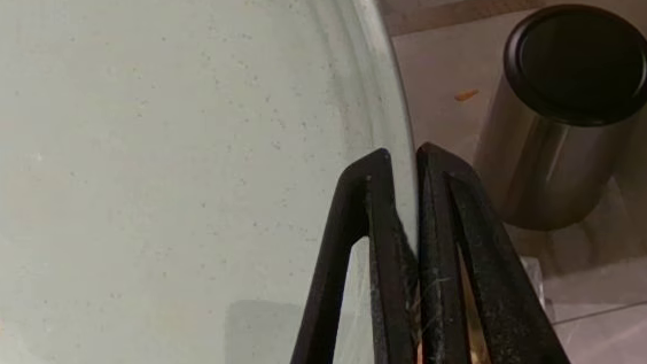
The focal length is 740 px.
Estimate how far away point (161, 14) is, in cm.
15.7
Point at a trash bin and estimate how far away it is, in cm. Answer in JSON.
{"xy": [576, 87], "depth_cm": 100.4}
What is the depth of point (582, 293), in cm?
120.0
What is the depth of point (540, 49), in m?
1.036
